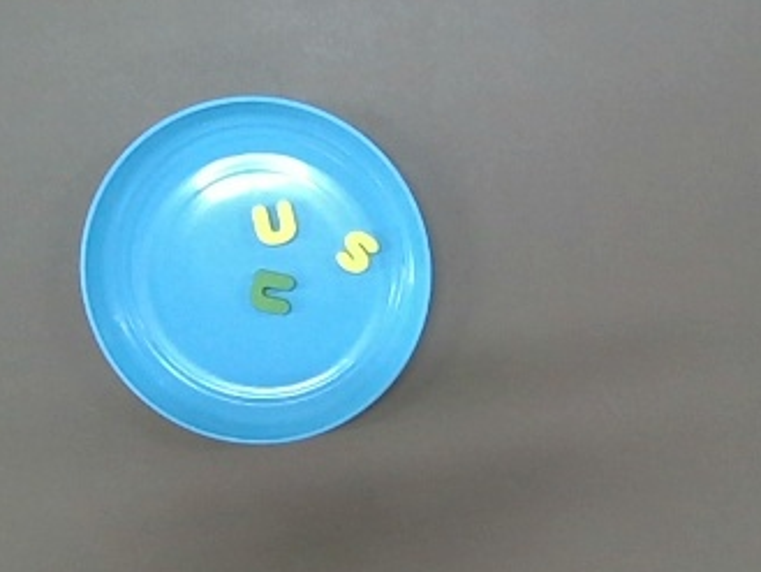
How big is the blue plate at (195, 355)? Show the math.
True span ~ 20.0 cm
Edge pixels: (79, 270), (433, 270)
Apparent span = 433 - 79 = 354 px
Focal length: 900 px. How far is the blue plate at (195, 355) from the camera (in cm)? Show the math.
Distance from the camera = focal length * true span / apparent span = 900 * 20.0 / 354 = 50.8 cm
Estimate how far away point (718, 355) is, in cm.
55.3
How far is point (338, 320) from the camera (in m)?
0.529
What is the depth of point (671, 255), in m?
0.541
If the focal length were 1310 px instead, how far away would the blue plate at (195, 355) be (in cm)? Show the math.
Distance from the camera = focal length * true span / apparent span = 1310 * 20.0 / 354 = 74.0 cm
